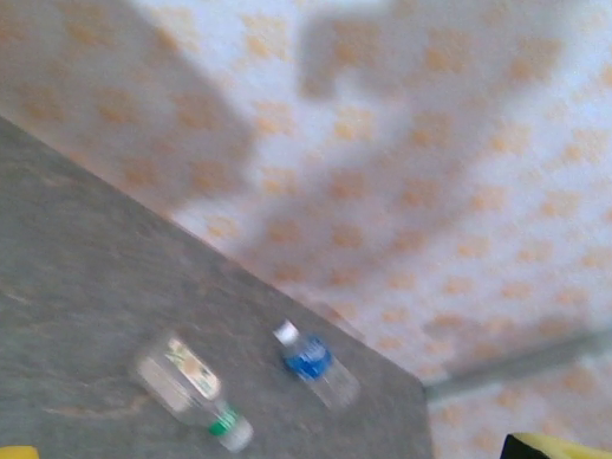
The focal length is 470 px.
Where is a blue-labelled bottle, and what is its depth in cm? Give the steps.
Pixel: (308, 357)
Opposite edges: (279, 326), (351, 401)
Apparent size = √((351 − 279)² + (401 − 326)²) = 104 px
Actual size ≈ 16.7 cm
Distance = focal length × actual size ÷ apparent size = 470 × 16.7 ÷ 104 = 75.5 cm
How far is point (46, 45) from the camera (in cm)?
50.2
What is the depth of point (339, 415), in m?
0.77
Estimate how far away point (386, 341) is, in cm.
91.4
